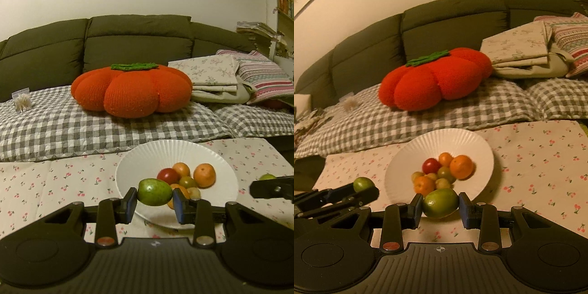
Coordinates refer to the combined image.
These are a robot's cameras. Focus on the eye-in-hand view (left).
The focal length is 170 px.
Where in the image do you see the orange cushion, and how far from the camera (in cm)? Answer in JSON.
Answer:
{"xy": [133, 90], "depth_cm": 35.9}

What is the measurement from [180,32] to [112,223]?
38.14 inches

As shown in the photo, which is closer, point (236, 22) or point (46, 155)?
point (46, 155)

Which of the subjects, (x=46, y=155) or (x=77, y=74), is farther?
(x=77, y=74)

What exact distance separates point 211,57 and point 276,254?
2.538ft

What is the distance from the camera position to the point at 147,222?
23.8 cm

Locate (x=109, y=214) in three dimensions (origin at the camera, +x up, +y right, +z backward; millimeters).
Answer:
(-36, -21, -84)

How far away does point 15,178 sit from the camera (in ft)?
0.97

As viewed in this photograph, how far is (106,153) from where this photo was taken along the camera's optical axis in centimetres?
37.2

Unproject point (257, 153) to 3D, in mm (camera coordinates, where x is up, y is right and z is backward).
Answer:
(-16, 297, -381)

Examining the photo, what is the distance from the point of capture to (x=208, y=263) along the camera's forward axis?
0.146 feet

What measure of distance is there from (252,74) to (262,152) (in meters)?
0.38

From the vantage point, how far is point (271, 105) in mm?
589

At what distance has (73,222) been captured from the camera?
0.07 metres

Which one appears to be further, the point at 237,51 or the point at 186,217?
the point at 237,51

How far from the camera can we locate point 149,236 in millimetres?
217

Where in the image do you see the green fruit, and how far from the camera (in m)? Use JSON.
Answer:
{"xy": [155, 192], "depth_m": 0.139}

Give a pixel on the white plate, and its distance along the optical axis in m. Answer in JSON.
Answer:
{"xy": [134, 167], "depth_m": 0.304}

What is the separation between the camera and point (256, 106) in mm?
565

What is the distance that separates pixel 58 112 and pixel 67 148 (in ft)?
0.43
